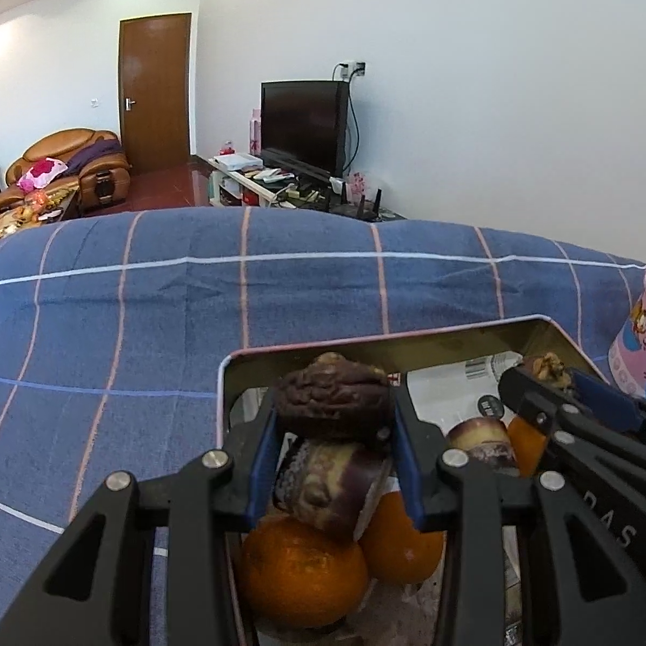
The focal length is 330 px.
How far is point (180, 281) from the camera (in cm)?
20.0
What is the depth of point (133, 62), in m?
2.44
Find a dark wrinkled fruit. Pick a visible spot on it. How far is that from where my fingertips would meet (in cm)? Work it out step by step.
Where the fingertips would meet: at (334, 399), depth: about 13.1 cm
Dark wrinkled fruit: at (337, 398), depth: about 9.6 cm
Forward = object depth - fingertip depth = 9.6 - 13.1 = -3.5 cm
Right of the fingertips: about 0.1 cm
Down from the fingertips: about -0.9 cm
Straight-line distance = sqrt(forward^2 + right^2 + down^2) = sqrt((-3.5)^2 + 0.1^2 + (-0.9)^2) = 3.6 cm
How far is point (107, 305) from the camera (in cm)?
19.1
